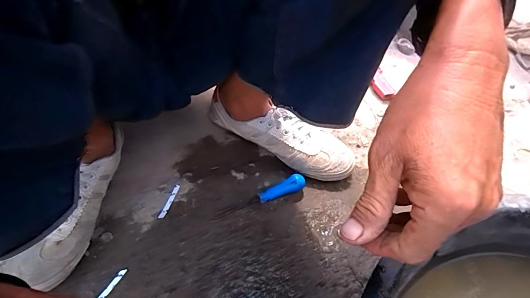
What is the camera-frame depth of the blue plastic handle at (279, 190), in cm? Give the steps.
Edges: (260, 202), (304, 178)
Real size across the view ≈ 7.8 cm
Apparent size = √((304 - 260)² + (202 - 178)²) = 50 px
Focal length ≈ 320 px
Distance = focal length · real size / apparent size = 320 · 7.8 / 50 = 49.9 cm
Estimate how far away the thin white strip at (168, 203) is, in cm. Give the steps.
Edges: (179, 184), (160, 218)
Real size across the view ≈ 5.9 cm
Apparent size = √((179 - 160)² + (218 - 184)²) = 39 px
Distance = focal length · real size / apparent size = 320 · 5.9 / 39 = 48.4 cm
